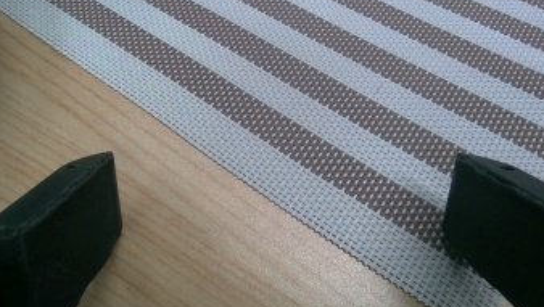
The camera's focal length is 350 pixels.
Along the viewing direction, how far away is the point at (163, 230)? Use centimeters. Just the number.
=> 9.6
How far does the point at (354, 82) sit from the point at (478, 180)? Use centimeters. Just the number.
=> 5.5
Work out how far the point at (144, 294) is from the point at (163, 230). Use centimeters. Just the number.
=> 1.7
